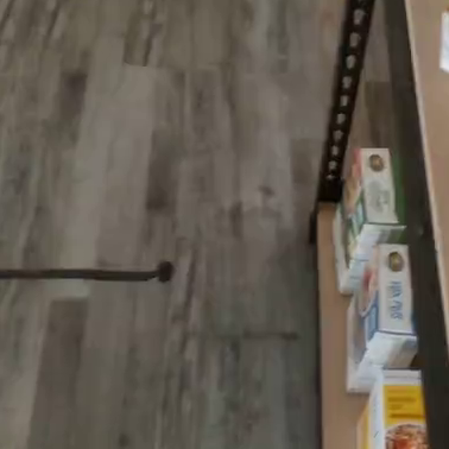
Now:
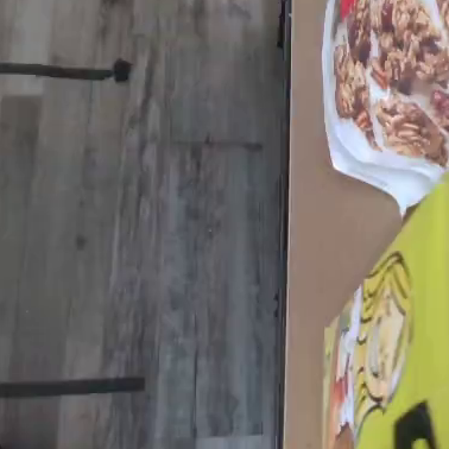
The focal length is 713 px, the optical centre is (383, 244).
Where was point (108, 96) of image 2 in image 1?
[152, 296]
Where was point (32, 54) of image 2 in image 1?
[80, 259]
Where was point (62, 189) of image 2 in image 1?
[106, 387]
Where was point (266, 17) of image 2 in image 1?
[296, 217]
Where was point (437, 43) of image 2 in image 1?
out of view
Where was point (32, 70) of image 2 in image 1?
[80, 274]
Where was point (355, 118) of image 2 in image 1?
out of view
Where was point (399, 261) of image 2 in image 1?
out of view
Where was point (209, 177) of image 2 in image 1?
[248, 368]
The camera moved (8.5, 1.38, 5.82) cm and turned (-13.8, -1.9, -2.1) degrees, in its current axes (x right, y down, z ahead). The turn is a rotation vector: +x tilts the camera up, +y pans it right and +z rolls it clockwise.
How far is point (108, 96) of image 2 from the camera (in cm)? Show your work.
Match in image 1: (152, 296)
Lens distortion: small
Corrected for the turn = (152, 296) rotated by (13.8, 1.9, 2.1) degrees = (177, 115)
Shift in x = 177 − 108 = 69 px
Pixels from centre = 177 − 383 = -206 px
Depth = (focal length × move right − pixels from centre × move ahead) / shift = (713 × 8.5 − (-206) × 5.82) / 69 = (6060.5 − (-1198.92)) / 69 = 7259.42 / 69 = 105.2 cm
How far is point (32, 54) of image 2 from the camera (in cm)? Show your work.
Match in image 1: (80, 259)
Lens distortion: too large to triangulate
Depth ≈ 107.8 cm
